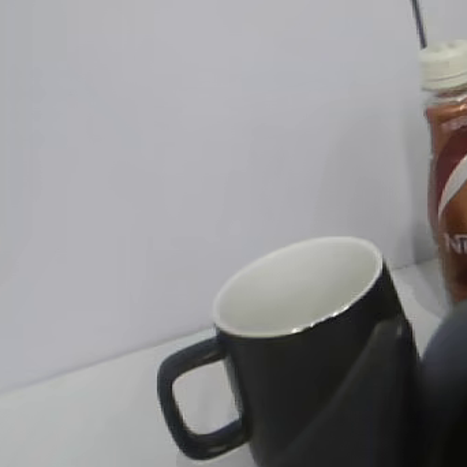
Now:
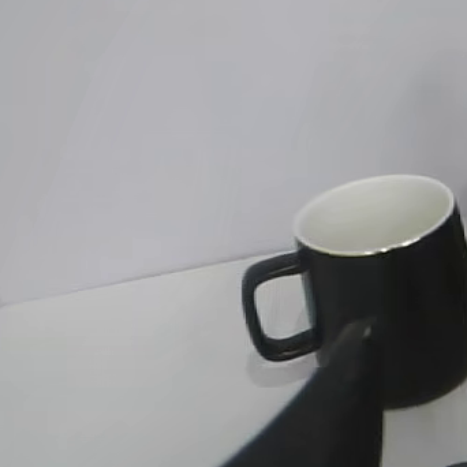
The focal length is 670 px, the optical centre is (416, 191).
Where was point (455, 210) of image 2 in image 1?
[384, 272]
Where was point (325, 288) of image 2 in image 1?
[250, 375]
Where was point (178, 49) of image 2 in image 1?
[76, 123]
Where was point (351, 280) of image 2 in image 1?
[276, 363]
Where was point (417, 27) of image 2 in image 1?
[333, 79]
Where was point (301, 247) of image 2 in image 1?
[219, 333]
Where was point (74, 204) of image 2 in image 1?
out of view
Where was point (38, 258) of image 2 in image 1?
out of view
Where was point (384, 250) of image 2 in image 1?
[311, 325]
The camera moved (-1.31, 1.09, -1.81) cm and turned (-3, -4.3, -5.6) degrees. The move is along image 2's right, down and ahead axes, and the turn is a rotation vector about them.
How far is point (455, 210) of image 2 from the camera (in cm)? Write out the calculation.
In image 1: (384, 272)
Lens distortion: small
With the camera's turn undone = (384, 272) rotated by (3, 4.3, 5.6) degrees = (428, 236)
Disparity in x = 428 - 455 = -27 px
Pixels from centre = 428 - 416 = 12 px
Depth = (focal length * move right - pixels from centre * move ahead) / disparity = (670 * (-1.31) - 12 * (-1.81)) / (-27) = (-877.7 - (-21.72)) / (-27) = -855.98 / (-27) = 31.7 cm
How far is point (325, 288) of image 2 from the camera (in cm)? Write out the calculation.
In image 1: (250, 375)
Lens distortion: small
With the camera's turn undone = (250, 375) rotated by (3, 4.3, 5.6) degrees = (289, 321)
Disparity in x = 289 - 325 = -36 px
Pixels from centre = 289 - 416 = -127 px
Depth = (focal length * move right - pixels from centre * move ahead) / disparity = (670 * (-1.31) - (-127) * (-1.81)) / (-36) = (-877.7 - 229.87) / (-36) = -1107.57 / (-36) = 30.8 cm
